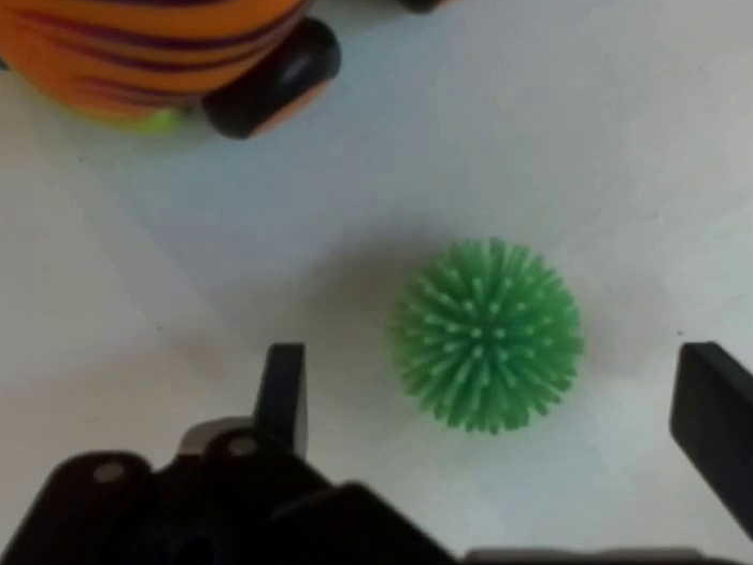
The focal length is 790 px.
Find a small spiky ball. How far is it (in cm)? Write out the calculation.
Pixel: (488, 320)
Opposite edges: (421, 405), (555, 272)
Apparent span = sqrt((555 - 421)^2 + (405 - 272)^2) = 189 px
Real span: about 3.8 cm
Depth = focal length * real span / apparent span = 790 * 3.8 / 189 = 15.9 cm
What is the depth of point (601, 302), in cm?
17.9
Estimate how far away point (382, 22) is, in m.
0.168
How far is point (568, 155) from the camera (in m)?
0.173
